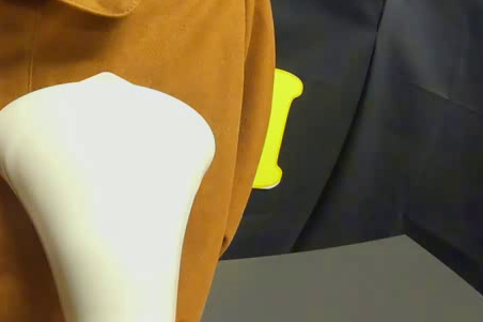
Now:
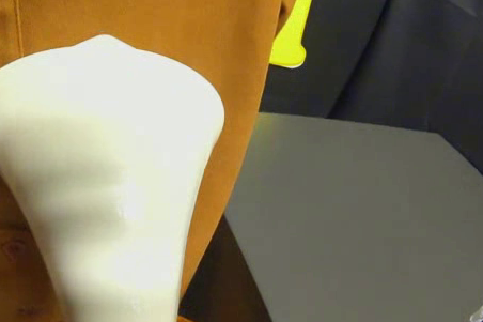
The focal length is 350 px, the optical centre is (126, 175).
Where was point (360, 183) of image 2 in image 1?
[309, 318]
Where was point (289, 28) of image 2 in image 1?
[264, 151]
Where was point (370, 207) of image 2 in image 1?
out of view
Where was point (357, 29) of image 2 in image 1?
[330, 139]
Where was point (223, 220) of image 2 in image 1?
out of view
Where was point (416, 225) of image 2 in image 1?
out of view
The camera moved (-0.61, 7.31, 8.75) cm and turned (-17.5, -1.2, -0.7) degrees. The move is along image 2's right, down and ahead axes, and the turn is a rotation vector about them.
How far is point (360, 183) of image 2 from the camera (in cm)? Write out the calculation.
In image 1: (309, 318)
Lens distortion: too large to triangulate
Depth ≈ 27.2 cm
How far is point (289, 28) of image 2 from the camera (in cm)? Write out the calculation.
In image 1: (264, 151)
Lens distortion: too large to triangulate
Depth ≈ 64.3 cm
